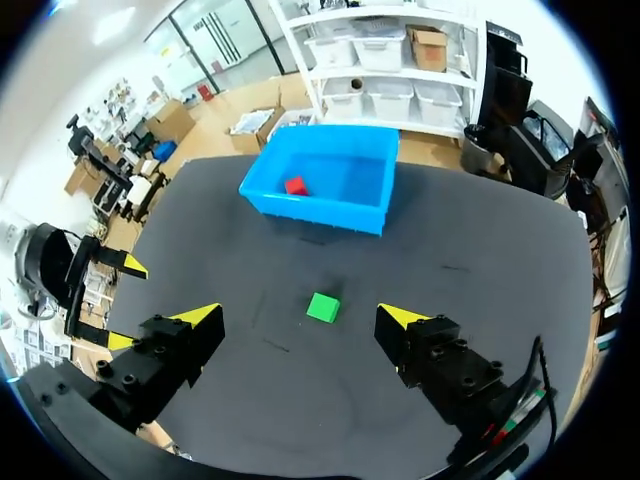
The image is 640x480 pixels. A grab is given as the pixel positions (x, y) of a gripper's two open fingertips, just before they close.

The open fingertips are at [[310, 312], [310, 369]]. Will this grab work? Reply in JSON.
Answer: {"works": false, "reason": "finger_hits_object"}

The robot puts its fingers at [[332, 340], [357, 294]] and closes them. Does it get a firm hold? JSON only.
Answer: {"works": false, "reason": "slips"}

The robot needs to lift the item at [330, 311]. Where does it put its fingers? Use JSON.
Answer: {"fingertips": [[308, 303], [345, 316]]}

